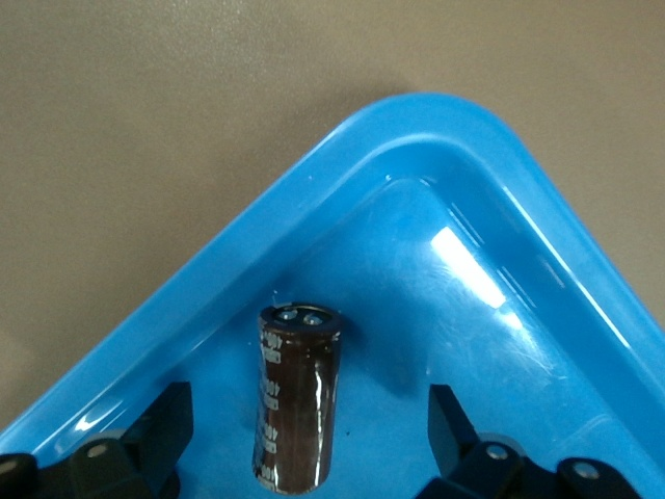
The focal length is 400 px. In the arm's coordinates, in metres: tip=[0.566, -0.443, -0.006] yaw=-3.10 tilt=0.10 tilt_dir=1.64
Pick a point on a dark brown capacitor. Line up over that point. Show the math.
Dark brown capacitor: pixel (297, 400)
Going straight down, the gripper lands at: (310, 406)
Error right in the picture ≈ -0.001 m
Error up in the picture ≈ 0.021 m
Picture right, in the arm's axes = (cos(yaw), sin(yaw)) = (cos(-3.10), sin(-3.10)) = (-0.999, -0.042)
Picture up, in the arm's axes = (-sin(yaw), cos(yaw)) = (0.042, -0.999)
Move = error right × picture right + error up × picture up = -0.001 × (-0.999, -0.042) + 0.021 × (0.042, -0.999) = (0.002, -0.021) m
Target = tip + move = (0.566, -0.443) + (0.002, -0.021) = (0.568, -0.464) m
Length of the move = √(0.002² + (-0.021)²) = 0.021 m
Already lined up (within 0.02 m)? 0.021 ≥ 0.02, so no
